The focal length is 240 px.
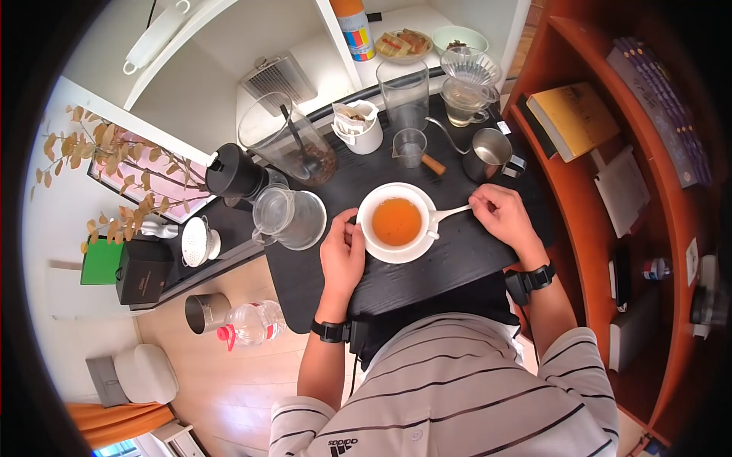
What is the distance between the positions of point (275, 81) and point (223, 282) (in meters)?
1.411

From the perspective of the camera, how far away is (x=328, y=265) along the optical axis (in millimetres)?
382

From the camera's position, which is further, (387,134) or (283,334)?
(283,334)

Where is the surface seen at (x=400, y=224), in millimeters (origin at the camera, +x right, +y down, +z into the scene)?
(34, -20, 395)

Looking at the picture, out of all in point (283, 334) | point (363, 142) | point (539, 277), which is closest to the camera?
point (539, 277)

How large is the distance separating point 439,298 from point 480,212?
0.825 ft

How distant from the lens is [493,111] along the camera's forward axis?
1.385ft

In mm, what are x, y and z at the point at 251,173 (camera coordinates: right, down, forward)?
(-227, -110, 358)

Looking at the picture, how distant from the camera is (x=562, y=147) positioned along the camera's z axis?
1.251ft

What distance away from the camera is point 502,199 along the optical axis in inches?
13.29

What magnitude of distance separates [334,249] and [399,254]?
11.4 centimetres

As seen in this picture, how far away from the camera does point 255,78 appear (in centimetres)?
34.3

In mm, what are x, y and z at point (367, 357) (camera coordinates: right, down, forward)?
(-33, 302, 528)

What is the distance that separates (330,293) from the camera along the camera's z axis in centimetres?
38.2

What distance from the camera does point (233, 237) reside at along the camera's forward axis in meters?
0.941

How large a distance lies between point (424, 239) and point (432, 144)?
0.198m

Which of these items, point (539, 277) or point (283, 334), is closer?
point (539, 277)

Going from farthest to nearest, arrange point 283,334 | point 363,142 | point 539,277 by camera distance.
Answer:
1. point 283,334
2. point 363,142
3. point 539,277

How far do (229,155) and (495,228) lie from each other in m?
0.457

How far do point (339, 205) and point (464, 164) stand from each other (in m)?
0.260

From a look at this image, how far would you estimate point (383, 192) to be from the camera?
0.374 m

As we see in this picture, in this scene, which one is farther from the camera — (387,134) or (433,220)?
(387,134)

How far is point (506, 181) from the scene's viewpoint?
2.090 feet
